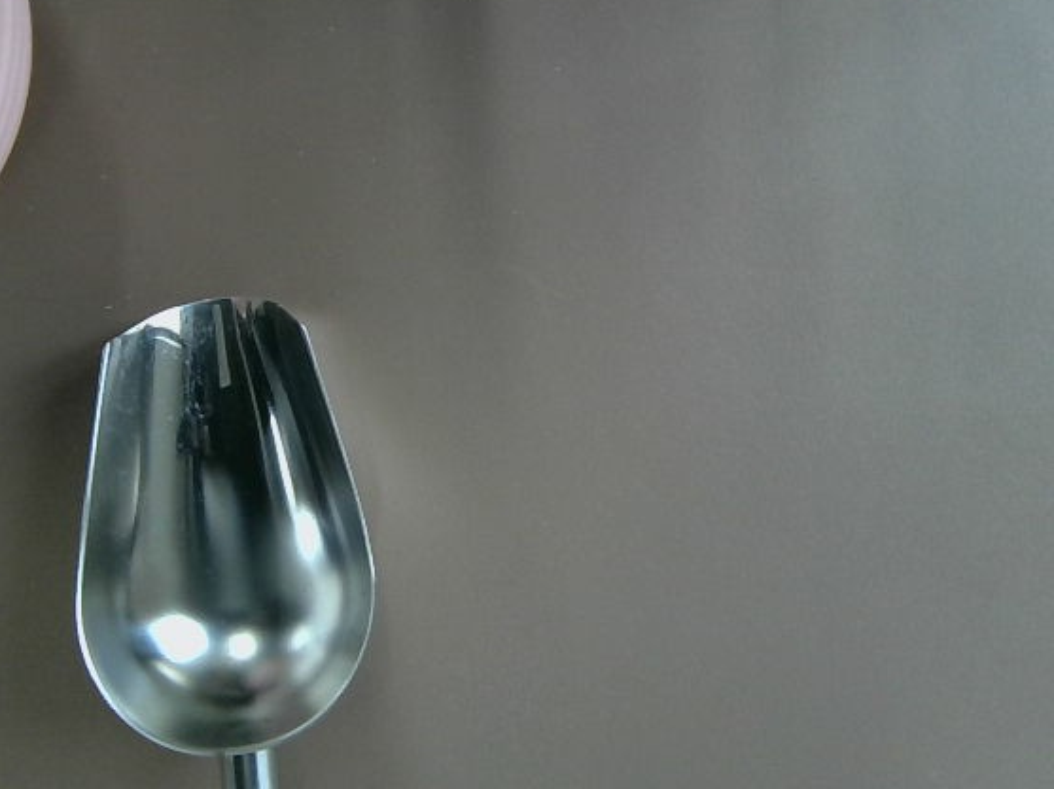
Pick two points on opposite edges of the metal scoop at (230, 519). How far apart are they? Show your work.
True size ≈ 14.7 cm
Edge pixels: (215, 753), (245, 301)
Apparent size = √((245 - 215)² + (753 - 301)²) = 453 px
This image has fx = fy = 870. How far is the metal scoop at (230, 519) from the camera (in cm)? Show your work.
Depth = focal length · true size / apparent size = 870 · 14.7 / 453 = 28.2 cm
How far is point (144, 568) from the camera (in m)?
0.288
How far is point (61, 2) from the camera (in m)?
0.312
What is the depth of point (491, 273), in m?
0.315
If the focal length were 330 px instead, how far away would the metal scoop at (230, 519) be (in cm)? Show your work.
Depth = focal length · true size / apparent size = 330 · 14.7 / 453 = 10.7 cm
